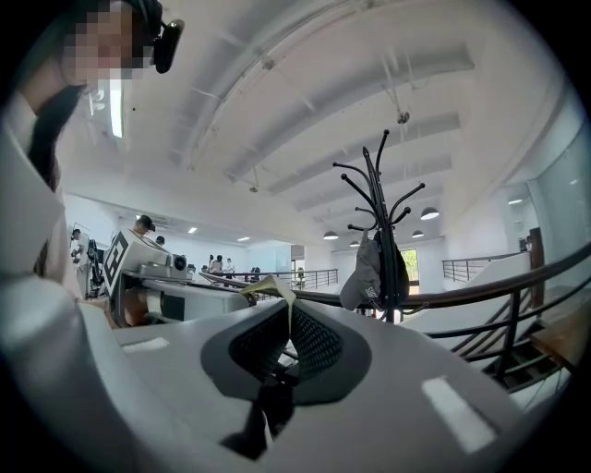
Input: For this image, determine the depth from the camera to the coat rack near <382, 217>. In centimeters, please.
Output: Roughly 47.0 cm.
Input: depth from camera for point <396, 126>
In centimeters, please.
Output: Roughly 195.2 cm.
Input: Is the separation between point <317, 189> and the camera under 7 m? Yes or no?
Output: Yes.
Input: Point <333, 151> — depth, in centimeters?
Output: Roughly 283.3 cm.
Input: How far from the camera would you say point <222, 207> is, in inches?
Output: Roughly 132.5 in.
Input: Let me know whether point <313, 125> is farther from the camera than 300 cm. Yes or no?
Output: No.
